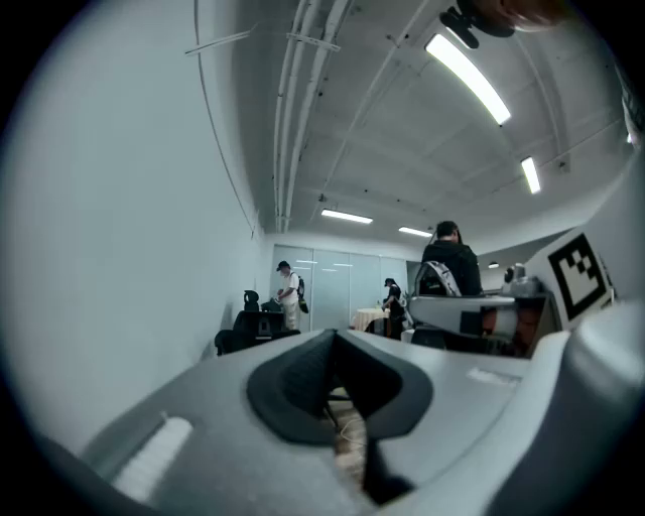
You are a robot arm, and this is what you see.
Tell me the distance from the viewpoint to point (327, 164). 278.2 cm
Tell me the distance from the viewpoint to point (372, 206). 394.1 cm
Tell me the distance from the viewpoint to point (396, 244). 481.9 cm
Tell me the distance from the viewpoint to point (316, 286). 382.2 cm
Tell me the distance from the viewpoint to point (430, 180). 291.6 cm
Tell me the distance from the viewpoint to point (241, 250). 188.4 cm
